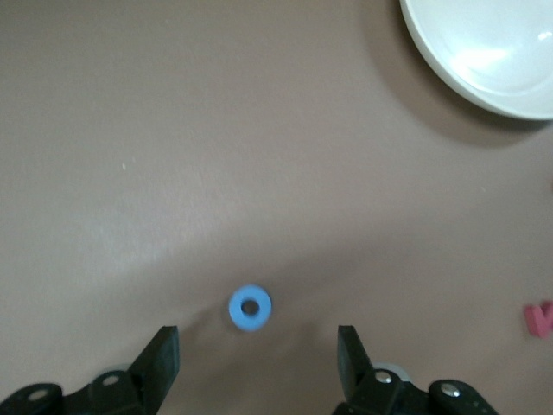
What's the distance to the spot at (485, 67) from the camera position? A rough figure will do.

It's about 0.26 meters away.

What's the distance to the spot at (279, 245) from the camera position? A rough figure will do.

It's about 0.22 meters away.

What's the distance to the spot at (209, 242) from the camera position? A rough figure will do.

It's about 0.21 meters away.

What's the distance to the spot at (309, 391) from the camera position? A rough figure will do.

It's about 0.21 meters away.

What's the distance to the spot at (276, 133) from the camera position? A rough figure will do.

It's about 0.22 meters away.

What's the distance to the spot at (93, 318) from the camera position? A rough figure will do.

It's about 0.19 meters away.

